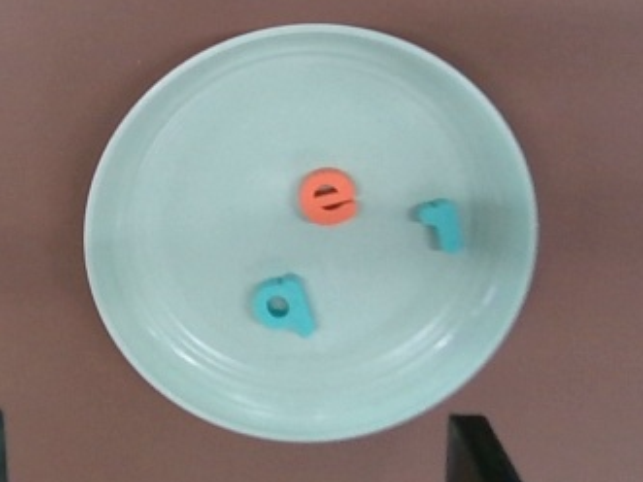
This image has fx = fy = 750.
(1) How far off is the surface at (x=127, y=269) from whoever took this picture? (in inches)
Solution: 13.7 inches
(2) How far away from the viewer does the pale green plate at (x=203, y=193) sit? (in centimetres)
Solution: 34.4 centimetres
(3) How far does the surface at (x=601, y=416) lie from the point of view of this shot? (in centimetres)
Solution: 40.9 centimetres
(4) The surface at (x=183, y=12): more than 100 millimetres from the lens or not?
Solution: yes
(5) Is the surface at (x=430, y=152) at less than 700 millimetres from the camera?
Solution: yes
